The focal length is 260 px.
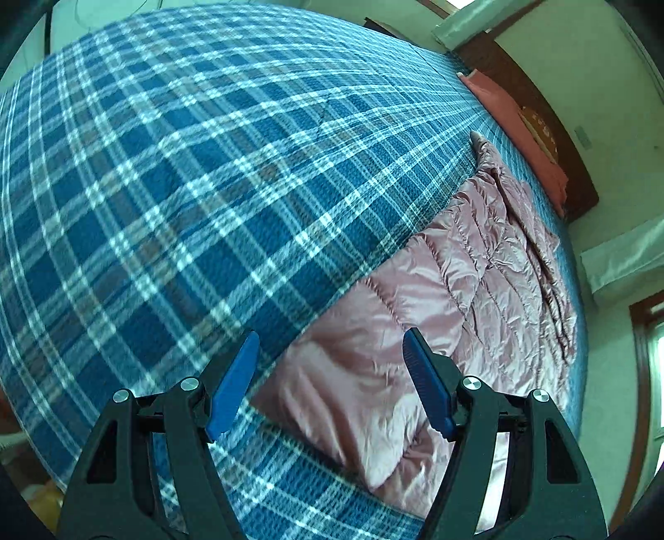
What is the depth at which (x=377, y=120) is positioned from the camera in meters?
0.247

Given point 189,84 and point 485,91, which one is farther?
point 485,91

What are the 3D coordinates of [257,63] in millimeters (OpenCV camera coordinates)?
(-75, -208, 188)

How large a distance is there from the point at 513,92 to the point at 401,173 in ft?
5.679

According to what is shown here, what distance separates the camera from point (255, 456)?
0.318 feet

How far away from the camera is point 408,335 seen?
10.1 centimetres

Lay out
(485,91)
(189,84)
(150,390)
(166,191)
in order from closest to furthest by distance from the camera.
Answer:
(150,390)
(166,191)
(189,84)
(485,91)

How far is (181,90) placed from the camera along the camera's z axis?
5.42 inches

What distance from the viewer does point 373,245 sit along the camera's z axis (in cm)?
17.8

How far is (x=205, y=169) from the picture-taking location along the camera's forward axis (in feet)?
0.435

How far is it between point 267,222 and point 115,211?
0.091 meters

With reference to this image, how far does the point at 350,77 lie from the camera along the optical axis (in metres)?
0.263

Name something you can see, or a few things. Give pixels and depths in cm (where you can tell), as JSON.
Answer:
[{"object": "red pillow", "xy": [518, 125], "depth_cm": 94.1}, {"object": "dark wooden headboard", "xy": [510, 75]}]

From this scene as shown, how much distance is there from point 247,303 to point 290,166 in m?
0.098

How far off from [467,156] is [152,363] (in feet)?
1.587

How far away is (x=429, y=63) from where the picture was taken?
65.8 centimetres

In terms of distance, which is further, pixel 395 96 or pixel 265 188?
pixel 395 96

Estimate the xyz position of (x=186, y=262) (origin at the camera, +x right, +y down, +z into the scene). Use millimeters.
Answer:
(-73, -3, 113)
